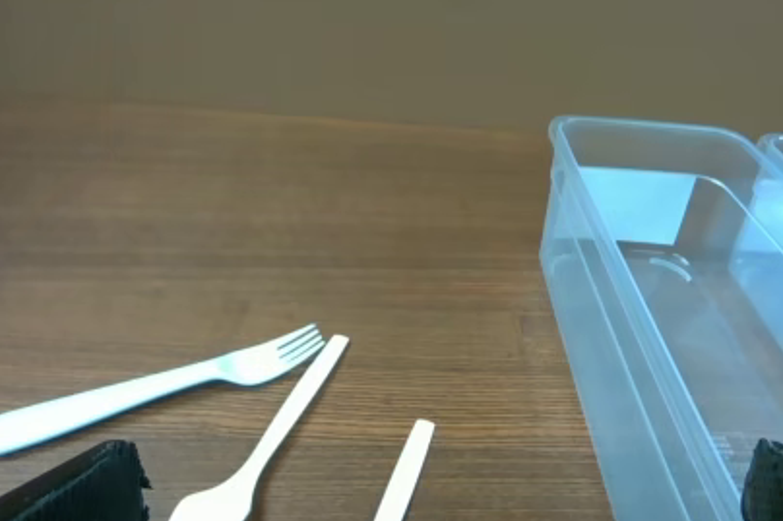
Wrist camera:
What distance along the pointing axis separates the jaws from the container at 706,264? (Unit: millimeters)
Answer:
328
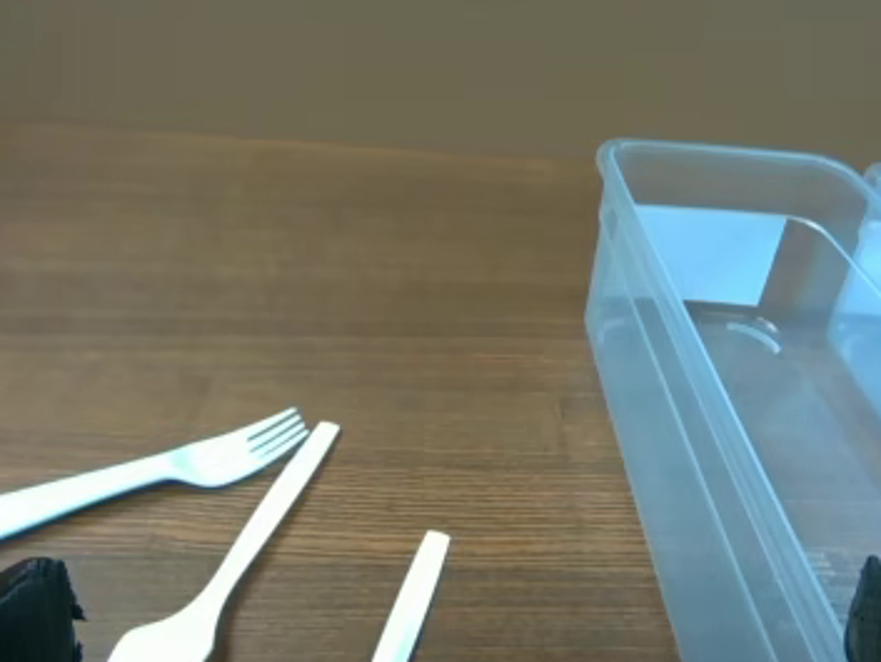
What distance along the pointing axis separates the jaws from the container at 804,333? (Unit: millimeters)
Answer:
326
